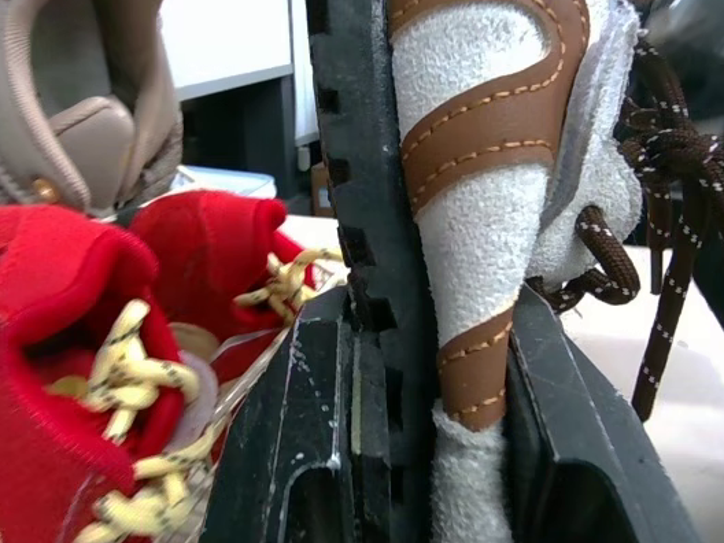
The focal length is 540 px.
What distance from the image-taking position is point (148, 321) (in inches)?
6.01

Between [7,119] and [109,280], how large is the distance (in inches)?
2.76

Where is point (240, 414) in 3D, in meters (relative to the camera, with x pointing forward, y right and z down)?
(0.065, -0.014, 0.017)

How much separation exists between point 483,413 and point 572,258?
4.0 centimetres

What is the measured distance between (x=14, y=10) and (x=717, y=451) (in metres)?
0.417

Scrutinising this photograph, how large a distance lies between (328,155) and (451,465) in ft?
0.136

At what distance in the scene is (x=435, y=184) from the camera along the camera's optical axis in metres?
0.064

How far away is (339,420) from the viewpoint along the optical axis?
6.1 centimetres

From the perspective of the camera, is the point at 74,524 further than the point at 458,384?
Yes

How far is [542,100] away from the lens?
0.063 metres

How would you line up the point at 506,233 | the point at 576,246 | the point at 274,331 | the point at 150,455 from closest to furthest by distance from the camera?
1. the point at 506,233
2. the point at 576,246
3. the point at 150,455
4. the point at 274,331

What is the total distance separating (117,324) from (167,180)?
121 millimetres

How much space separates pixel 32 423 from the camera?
11.5 cm

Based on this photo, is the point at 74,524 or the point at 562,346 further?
the point at 74,524

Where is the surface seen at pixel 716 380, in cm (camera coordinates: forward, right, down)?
(39.4, 26.2, 8.1)

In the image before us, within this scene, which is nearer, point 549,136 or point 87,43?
point 549,136

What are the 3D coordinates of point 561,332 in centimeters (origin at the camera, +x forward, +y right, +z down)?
(7.3, 2.7, 0.8)

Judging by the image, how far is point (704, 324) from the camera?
18.02 inches

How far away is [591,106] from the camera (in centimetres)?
7.2

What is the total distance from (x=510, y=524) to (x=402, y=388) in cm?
2.0

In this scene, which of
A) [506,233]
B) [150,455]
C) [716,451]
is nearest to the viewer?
[506,233]

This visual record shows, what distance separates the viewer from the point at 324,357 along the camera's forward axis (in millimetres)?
69

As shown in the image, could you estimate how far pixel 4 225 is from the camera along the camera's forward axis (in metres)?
0.125
